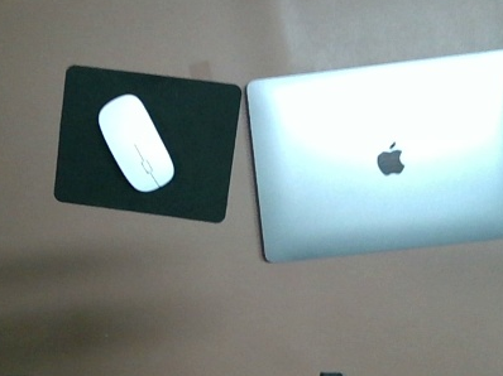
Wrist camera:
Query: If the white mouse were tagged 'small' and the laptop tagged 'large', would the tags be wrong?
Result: no
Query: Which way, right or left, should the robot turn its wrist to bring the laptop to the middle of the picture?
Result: right
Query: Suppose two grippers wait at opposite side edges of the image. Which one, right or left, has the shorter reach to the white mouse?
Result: left
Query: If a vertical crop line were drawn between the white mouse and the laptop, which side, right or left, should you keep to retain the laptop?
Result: right
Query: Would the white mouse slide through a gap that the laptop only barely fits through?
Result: yes
